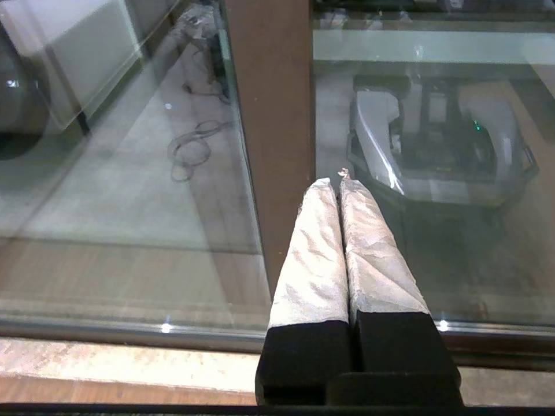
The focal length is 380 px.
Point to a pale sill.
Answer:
[106, 364]

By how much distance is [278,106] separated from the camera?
1.159 feet

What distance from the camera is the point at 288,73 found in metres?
0.329

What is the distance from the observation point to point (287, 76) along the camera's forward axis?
1.086 feet

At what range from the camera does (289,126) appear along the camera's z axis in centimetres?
36.9

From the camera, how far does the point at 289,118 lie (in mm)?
362

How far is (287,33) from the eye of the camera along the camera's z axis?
306 millimetres

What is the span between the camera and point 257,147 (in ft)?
1.271

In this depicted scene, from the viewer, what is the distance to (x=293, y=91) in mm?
341
